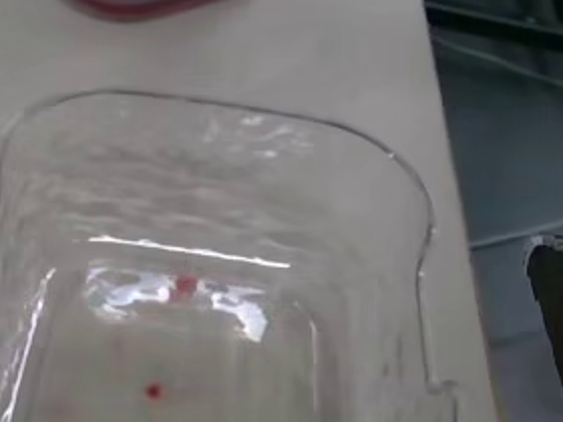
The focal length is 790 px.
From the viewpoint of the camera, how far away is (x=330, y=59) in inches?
18.04

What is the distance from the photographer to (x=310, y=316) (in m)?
0.333

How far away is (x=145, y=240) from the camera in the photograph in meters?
0.334

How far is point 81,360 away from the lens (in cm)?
29.1

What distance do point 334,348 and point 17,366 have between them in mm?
126

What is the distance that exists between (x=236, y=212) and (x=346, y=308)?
63 mm

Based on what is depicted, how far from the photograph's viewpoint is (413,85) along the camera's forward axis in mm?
461

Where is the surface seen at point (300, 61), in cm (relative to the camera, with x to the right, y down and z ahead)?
(1.0, -8.5, 45.0)

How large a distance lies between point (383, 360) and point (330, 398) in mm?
27

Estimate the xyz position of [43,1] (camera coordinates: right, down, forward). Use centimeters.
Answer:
(-13.3, -11.8, 43.0)

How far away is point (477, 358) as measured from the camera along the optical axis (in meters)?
0.339

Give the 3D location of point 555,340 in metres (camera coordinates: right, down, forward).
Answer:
(0.032, 0.015, 0.098)

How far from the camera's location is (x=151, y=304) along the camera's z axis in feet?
1.035

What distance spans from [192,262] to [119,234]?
0.033 m

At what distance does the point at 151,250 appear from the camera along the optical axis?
1.091 ft

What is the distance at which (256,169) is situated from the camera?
339 mm
